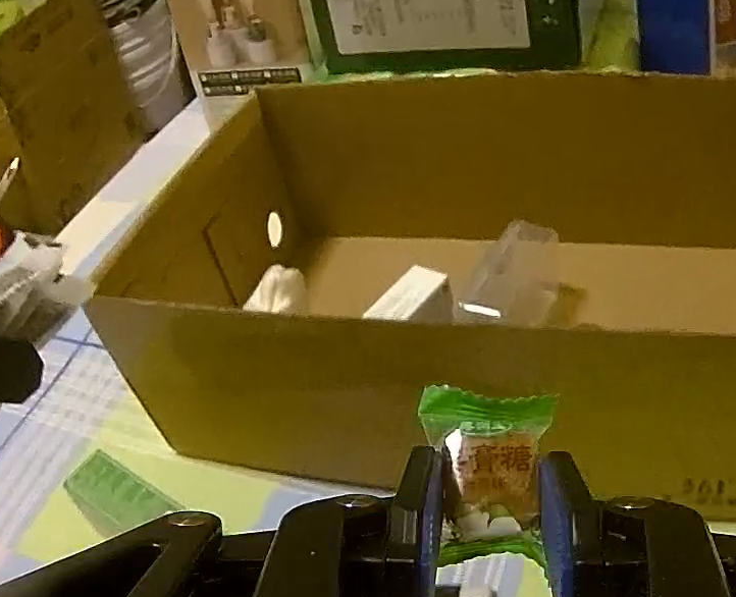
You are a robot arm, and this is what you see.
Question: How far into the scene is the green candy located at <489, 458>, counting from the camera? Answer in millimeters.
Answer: 140

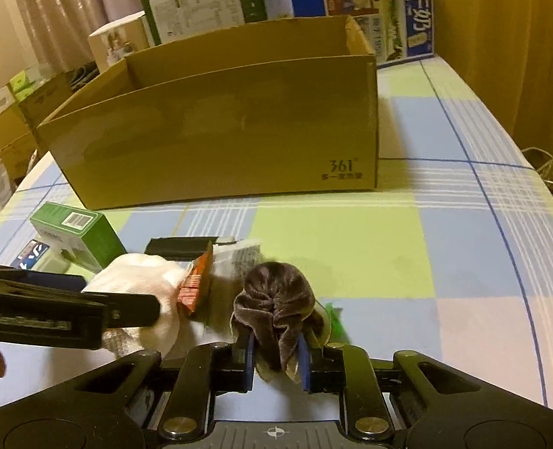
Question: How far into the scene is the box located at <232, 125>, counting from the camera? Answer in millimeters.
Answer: 261

